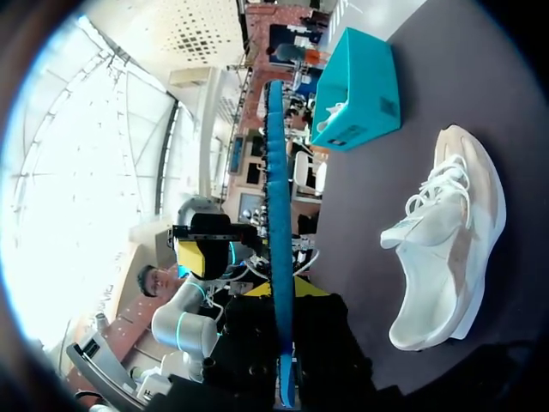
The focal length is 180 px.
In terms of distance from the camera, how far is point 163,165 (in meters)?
6.41

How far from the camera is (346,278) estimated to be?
0.53 metres

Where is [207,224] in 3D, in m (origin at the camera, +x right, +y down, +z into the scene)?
(-0.113, 0.019, 0.237)

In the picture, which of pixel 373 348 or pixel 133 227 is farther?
pixel 133 227

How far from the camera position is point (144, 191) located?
5.70 meters

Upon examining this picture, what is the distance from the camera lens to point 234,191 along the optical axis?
7.04 m

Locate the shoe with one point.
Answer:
(446,240)

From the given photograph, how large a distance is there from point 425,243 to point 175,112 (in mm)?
9065

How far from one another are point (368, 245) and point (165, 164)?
8.62 meters

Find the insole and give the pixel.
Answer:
[276, 198]

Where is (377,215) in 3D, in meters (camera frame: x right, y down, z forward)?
(0.226, 0.010, 0.415)

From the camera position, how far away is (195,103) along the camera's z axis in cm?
593.5

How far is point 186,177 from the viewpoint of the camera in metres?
7.05

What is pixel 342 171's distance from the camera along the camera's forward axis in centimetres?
68.3

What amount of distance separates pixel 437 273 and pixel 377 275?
0.726 feet

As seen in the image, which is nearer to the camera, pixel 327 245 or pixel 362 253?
pixel 362 253

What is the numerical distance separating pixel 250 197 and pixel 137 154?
16.388 feet

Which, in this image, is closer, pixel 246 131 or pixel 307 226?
pixel 307 226

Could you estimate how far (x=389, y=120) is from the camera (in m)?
0.32
